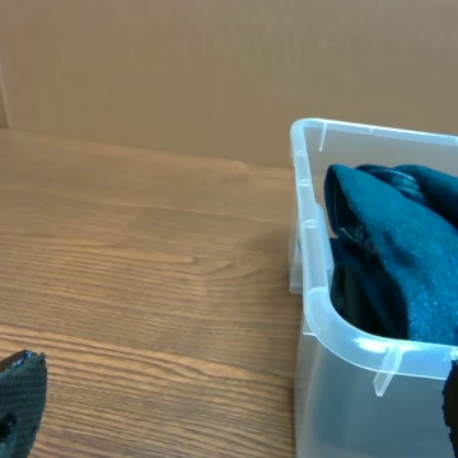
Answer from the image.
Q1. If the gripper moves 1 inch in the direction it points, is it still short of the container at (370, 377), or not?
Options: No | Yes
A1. Yes

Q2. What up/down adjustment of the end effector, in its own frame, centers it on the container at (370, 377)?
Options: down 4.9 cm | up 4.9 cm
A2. down 4.9 cm

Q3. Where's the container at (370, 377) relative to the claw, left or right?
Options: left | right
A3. right

